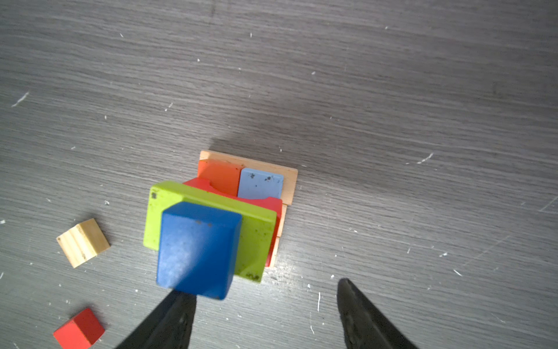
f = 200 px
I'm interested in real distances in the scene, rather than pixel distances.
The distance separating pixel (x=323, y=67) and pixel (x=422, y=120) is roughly 3.1 in.
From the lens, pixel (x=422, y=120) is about 5.5 in away.
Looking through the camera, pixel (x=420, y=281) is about 6.1 in away.
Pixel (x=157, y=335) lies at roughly 2.7 in from the camera.
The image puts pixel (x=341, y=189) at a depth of 6.0 in.
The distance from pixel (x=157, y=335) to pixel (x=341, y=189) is 5.3 in.
